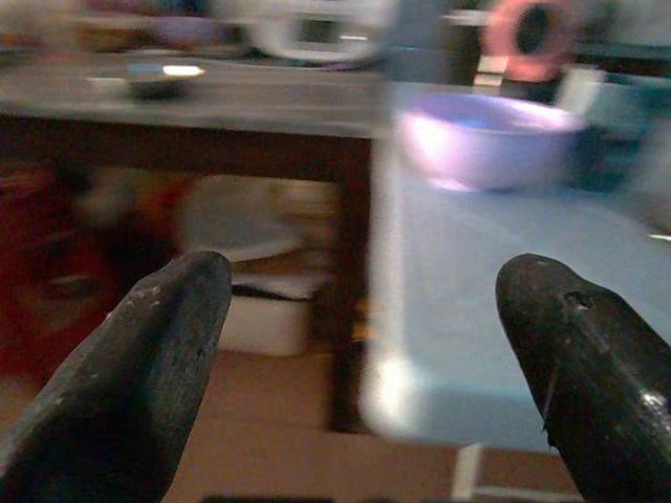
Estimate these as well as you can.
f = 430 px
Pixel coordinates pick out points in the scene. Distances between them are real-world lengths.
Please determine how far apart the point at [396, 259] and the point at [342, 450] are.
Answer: around 0.752 meters
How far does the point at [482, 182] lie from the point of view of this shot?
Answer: around 0.334 meters
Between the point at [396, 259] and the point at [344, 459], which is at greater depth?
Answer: the point at [344, 459]
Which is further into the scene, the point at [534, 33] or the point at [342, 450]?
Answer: the point at [342, 450]
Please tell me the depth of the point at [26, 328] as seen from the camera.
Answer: around 0.913 meters
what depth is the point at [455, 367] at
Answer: around 0.195 meters
